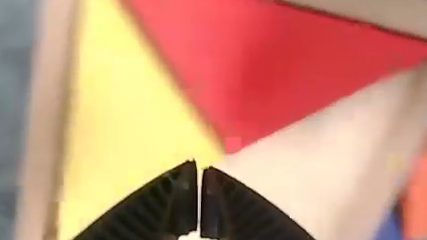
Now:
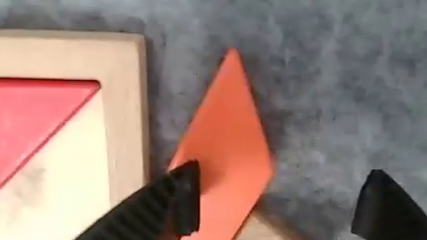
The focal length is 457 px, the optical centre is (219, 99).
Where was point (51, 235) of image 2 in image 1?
[314, 160]
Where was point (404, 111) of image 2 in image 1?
out of view
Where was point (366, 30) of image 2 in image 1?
out of view
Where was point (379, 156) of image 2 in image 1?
out of view
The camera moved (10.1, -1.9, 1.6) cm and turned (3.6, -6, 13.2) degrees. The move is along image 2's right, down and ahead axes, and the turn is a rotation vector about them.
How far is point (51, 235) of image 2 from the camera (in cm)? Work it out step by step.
In image 1: (314, 160)
Lens distortion: small
With the camera's turn undone = (314, 160) rotated by (-3.6, 6, -13.2) degrees = (381, 162)
Shift in x = 381 - 51 = 330 px
Pixels from centre = 381 - 219 = 162 px
Depth = (focal length * move right - pixels from centre * move ahead) / shift = (457 * 10.1 - 162 * 1.6) / 330 = (4615.7 - 259.2) / 330 = 4356.5 / 330 = 13.2 cm
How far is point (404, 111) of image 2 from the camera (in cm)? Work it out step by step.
In image 1: out of view, so can't triangulate
Estimated depth ~ 12.0 cm
